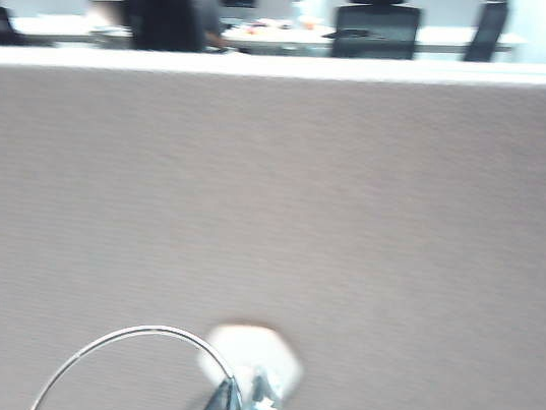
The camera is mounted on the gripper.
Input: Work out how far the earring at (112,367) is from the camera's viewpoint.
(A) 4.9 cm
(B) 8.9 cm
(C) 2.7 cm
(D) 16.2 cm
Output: D
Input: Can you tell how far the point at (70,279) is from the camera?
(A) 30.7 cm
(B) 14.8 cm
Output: B
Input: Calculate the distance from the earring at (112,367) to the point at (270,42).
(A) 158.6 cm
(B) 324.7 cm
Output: B
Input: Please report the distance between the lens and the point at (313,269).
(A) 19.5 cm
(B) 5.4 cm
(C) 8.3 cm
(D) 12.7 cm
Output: D
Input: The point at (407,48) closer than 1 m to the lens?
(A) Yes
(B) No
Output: B
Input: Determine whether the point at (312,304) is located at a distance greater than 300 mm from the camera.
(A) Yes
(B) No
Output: B
